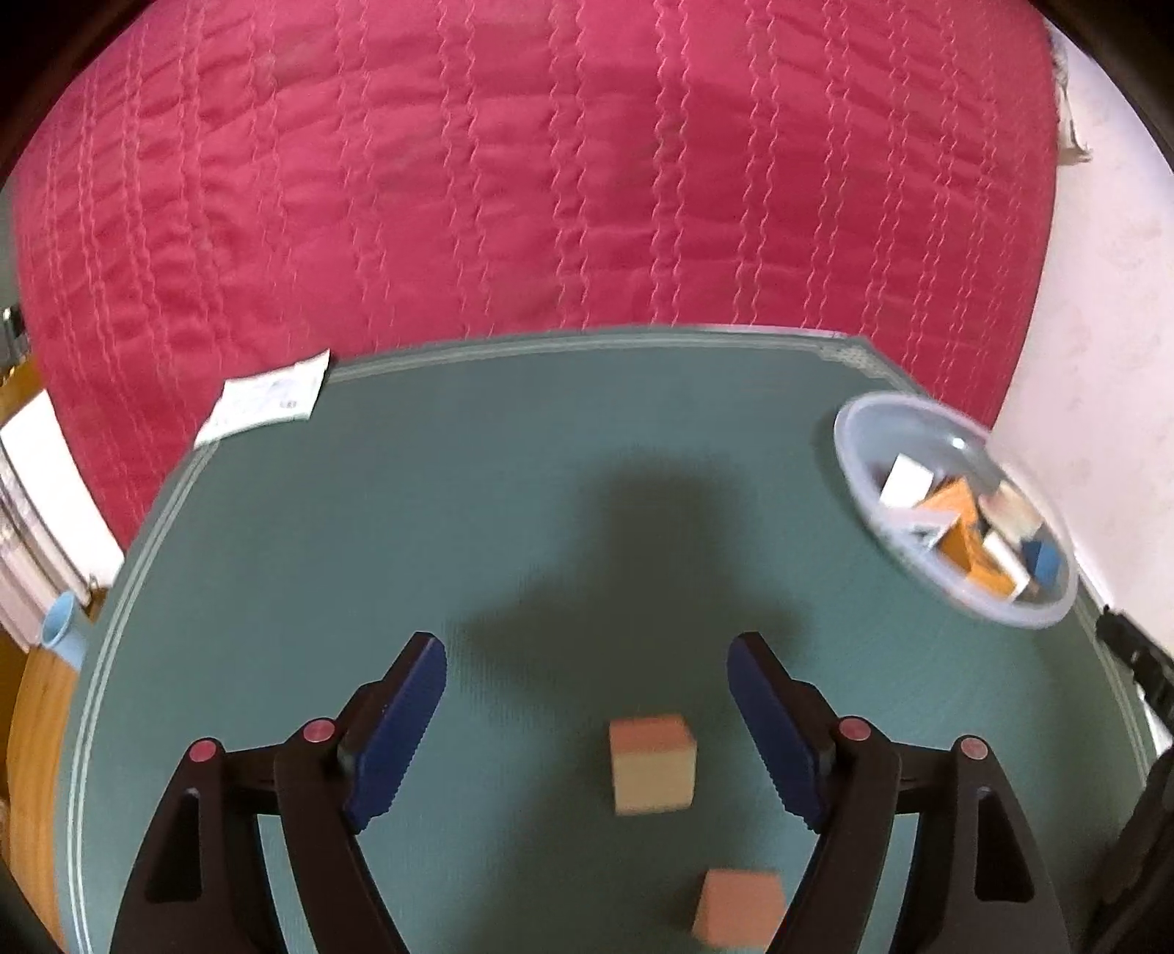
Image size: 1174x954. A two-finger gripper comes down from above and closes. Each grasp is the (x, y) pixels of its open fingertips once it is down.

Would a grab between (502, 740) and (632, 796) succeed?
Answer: No

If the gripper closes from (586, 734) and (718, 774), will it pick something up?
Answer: Yes

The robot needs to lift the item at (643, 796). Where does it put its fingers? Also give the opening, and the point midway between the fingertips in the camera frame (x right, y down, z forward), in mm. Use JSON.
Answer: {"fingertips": [[580, 767], [714, 752]], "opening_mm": 53, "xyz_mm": [23, 94, 154]}

